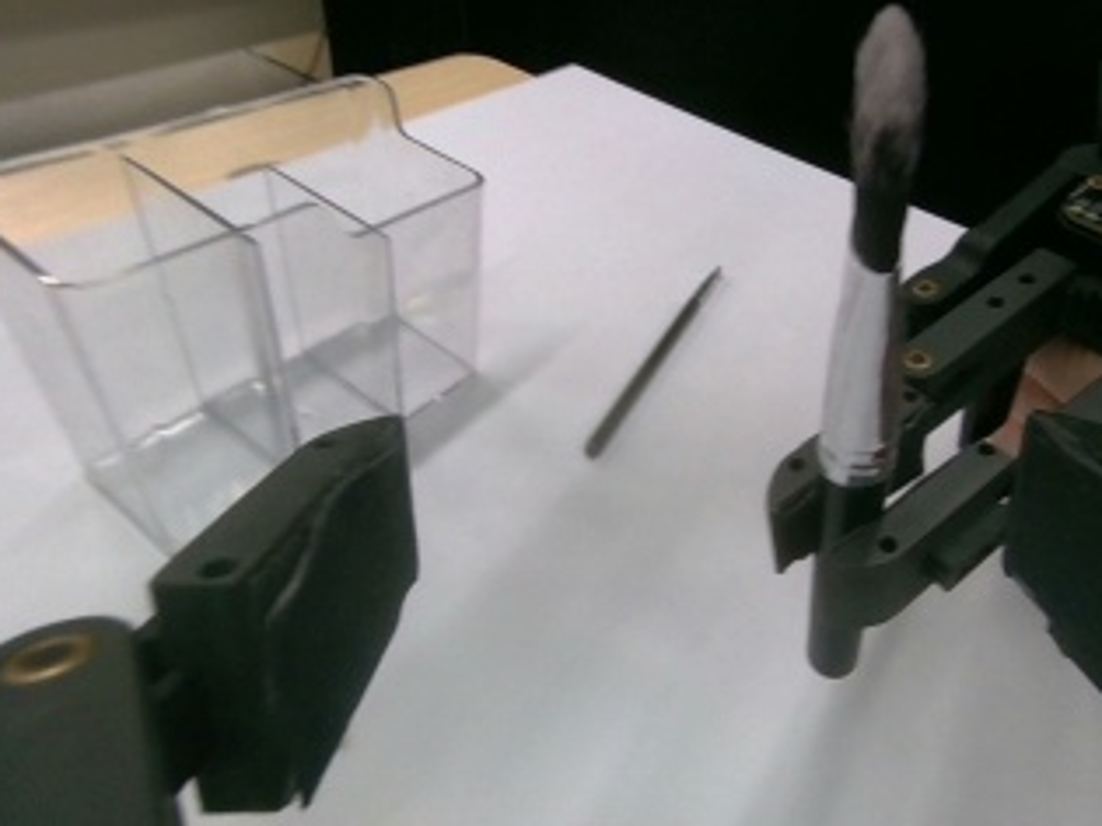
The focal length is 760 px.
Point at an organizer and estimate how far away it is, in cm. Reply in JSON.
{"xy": [222, 257], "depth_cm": 18.2}
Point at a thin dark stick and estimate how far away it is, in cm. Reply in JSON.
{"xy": [624, 404], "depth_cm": 30.3}
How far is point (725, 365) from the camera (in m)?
0.34
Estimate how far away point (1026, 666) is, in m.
0.25
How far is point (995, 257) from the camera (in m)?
0.17
